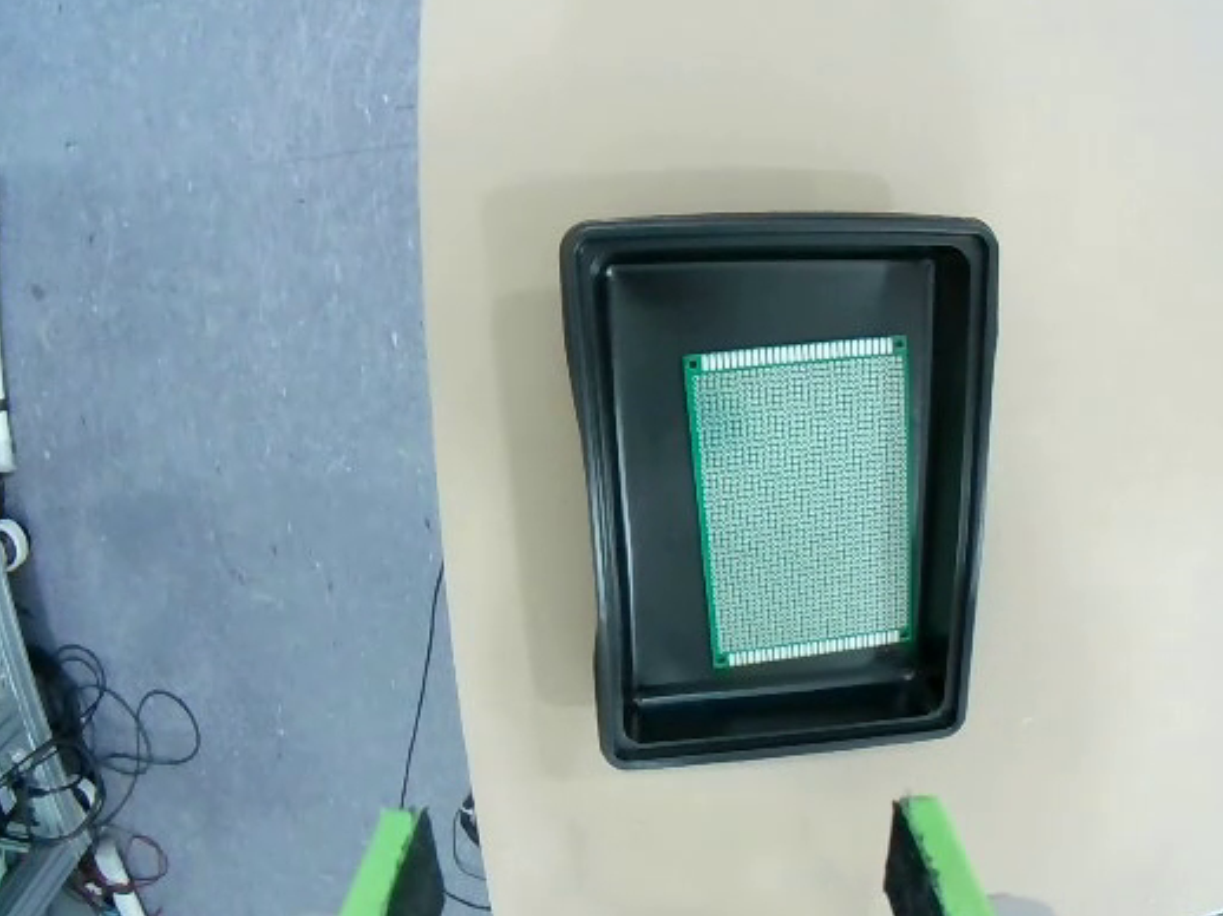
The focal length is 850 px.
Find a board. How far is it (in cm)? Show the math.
Position in the image: (801, 501)
Opposite edges: (699, 511), (910, 491)
Span in the image = sqrt((910 - 699)**2 + (511 - 491)**2) = 212 px
Actual span ~ 7.9 cm
Depth = focal length * actual span / span in the image = 850 * 7.9 / 212 = 31.7 cm
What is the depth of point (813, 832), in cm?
36.0
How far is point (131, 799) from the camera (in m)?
1.326
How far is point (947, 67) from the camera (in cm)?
25.6
